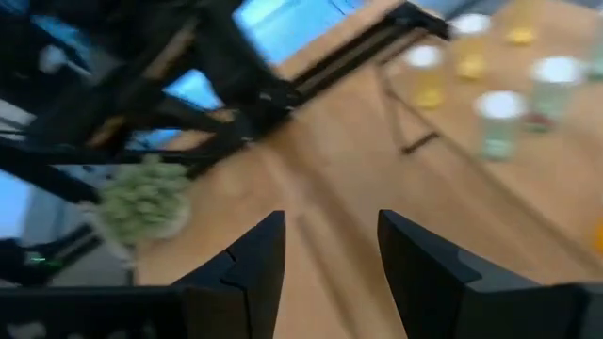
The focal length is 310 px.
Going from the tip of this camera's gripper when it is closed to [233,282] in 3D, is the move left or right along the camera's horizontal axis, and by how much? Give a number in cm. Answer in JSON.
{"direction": "left", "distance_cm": 2.5}

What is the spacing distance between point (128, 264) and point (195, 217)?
0.159m

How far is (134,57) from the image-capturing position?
19.6 cm

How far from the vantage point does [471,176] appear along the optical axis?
0.411m

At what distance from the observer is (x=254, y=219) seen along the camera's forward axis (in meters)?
0.518

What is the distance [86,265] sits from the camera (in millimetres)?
632

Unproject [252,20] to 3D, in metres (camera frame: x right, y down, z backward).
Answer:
(-0.504, -1.375, -2.792)

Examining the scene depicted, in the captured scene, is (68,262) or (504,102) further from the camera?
(68,262)

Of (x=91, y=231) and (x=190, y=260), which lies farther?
(x=91, y=231)

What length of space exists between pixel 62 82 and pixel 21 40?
0.294m

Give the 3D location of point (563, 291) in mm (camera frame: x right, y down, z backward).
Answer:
(33, 15, -38)

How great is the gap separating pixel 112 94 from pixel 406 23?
0.580 metres

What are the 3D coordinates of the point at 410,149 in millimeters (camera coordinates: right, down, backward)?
(158, -32, -470)

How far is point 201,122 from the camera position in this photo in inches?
9.35

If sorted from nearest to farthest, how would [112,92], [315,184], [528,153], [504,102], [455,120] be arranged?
[112,92] < [504,102] < [528,153] < [455,120] < [315,184]

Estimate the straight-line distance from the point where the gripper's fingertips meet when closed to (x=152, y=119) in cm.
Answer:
16.8

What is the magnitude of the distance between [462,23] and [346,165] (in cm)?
27.1

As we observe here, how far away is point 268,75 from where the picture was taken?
23.76 inches

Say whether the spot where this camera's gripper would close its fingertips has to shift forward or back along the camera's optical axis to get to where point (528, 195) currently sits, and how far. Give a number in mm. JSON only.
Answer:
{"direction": "forward", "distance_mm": 129}

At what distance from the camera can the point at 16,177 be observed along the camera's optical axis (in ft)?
1.582

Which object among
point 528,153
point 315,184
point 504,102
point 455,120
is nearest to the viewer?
point 504,102

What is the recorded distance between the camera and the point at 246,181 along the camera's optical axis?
1.887 ft

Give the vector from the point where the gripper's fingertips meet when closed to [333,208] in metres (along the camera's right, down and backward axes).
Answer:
(0.028, 0.041, -0.362)

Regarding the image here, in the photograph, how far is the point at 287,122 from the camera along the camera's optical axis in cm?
61.6

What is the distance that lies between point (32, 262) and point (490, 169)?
2.831 ft

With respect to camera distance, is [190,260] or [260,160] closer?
[190,260]

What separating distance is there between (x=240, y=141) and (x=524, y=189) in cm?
49.8
